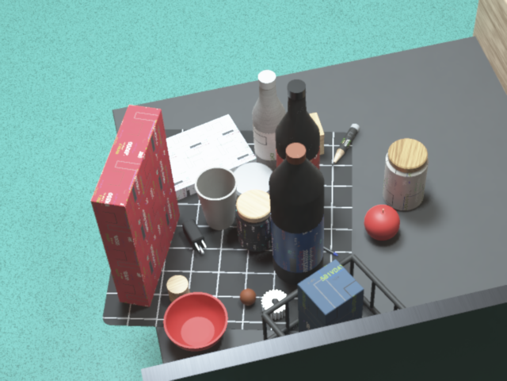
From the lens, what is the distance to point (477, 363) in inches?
45.72

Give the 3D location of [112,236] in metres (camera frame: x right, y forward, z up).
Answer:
(-0.221, 1.592, -0.071)

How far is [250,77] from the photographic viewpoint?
3.007m

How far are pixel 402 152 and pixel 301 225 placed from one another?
266 mm

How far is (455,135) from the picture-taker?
194.9 cm

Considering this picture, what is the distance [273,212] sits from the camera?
1.628 meters

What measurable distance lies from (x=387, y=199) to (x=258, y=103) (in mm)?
293

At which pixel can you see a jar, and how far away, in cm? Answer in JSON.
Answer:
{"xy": [253, 220], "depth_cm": 172.9}

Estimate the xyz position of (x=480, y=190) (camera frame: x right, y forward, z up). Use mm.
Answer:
(416, 1866, -1)

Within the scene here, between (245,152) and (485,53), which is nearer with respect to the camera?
(245,152)

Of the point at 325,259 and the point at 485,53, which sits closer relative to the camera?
the point at 325,259

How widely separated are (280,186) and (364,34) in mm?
1616

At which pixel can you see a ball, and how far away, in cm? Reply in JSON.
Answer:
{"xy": [248, 297], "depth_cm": 172.0}

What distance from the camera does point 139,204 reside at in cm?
158.9

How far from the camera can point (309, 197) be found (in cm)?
157.5

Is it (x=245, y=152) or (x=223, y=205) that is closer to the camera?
(x=223, y=205)

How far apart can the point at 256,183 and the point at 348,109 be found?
27.6 cm

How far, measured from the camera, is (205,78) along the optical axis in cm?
301.2

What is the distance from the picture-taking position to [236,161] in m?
1.895
